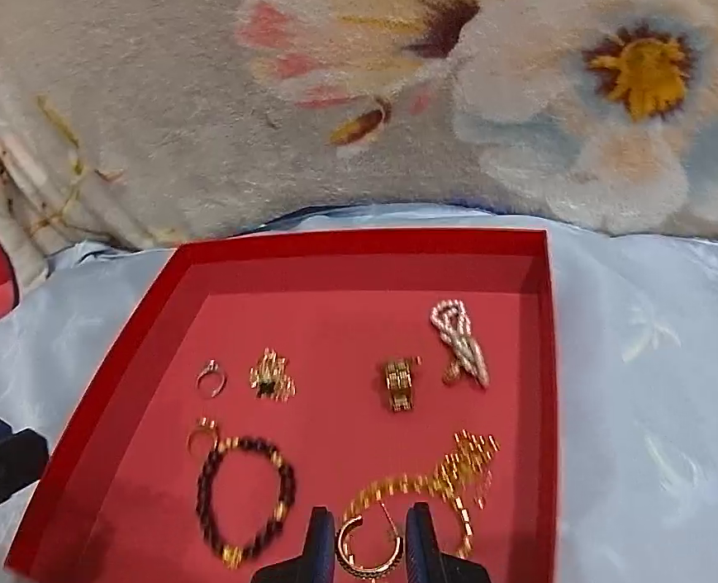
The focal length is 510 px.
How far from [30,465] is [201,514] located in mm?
114

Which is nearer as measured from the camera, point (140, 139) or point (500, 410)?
point (500, 410)

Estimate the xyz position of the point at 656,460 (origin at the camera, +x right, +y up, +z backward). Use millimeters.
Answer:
(147, -76, -210)

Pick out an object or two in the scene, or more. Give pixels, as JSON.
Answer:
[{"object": "dark beaded bracelet", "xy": [244, 495]}, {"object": "matching gold hoop earring", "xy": [367, 552]}, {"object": "gold band", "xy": [398, 379]}, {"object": "shallow red tray", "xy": [546, 372]}]

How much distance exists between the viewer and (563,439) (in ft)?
0.76

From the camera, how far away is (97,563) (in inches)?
8.74

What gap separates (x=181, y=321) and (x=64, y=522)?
16.0 cm

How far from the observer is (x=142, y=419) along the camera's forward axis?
29.4 centimetres

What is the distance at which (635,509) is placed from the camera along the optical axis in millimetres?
196

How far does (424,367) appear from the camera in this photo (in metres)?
0.28

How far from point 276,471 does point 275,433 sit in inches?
0.97

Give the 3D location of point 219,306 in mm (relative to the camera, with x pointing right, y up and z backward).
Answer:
(-100, -9, -361)

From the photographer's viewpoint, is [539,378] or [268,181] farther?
[268,181]

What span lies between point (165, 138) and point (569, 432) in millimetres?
386

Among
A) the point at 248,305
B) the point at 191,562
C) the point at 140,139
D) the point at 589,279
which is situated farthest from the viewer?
the point at 140,139

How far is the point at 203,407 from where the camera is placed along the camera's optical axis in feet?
0.96

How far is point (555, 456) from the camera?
0.17 metres

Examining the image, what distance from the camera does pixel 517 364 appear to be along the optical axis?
0.27 m
